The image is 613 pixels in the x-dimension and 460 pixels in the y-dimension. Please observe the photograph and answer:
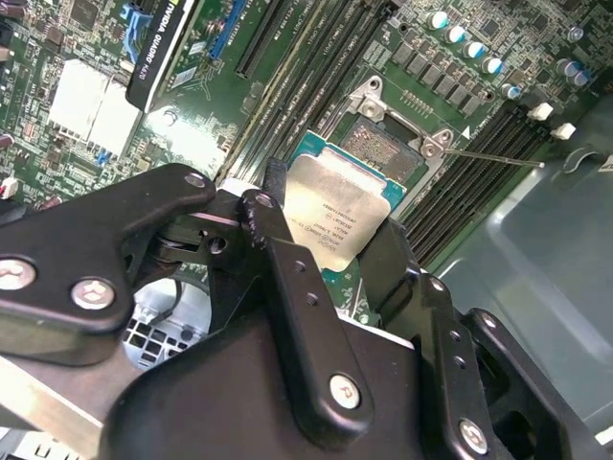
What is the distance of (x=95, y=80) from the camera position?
213 millimetres

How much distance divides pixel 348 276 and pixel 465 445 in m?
0.224

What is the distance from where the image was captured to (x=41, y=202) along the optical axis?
0.257 metres

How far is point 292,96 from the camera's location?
224 millimetres

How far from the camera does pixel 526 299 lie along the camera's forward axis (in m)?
0.208

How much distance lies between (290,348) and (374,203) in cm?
8.9

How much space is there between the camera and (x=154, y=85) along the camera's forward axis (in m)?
0.156

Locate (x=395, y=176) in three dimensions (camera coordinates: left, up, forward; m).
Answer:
(-0.059, 0.033, 0.248)

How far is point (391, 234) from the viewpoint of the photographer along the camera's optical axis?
0.462ft

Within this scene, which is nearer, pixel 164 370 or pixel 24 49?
pixel 164 370

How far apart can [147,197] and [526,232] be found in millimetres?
228

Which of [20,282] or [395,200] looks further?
[395,200]

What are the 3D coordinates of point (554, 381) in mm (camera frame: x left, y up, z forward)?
(-115, -71, 173)

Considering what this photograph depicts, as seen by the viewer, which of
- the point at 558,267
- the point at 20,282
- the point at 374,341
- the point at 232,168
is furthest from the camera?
the point at 232,168

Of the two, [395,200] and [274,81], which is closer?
[395,200]

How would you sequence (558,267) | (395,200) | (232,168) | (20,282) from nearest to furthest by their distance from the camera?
(20,282), (395,200), (558,267), (232,168)

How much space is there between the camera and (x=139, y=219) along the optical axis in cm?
8.0

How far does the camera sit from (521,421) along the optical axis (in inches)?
3.62

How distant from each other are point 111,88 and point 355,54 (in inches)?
5.53

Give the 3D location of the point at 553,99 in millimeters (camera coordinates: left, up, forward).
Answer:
(-150, 78, 227)

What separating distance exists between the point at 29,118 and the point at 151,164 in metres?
0.076

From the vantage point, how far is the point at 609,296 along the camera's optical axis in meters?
0.171

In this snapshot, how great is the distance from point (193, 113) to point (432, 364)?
0.202 metres
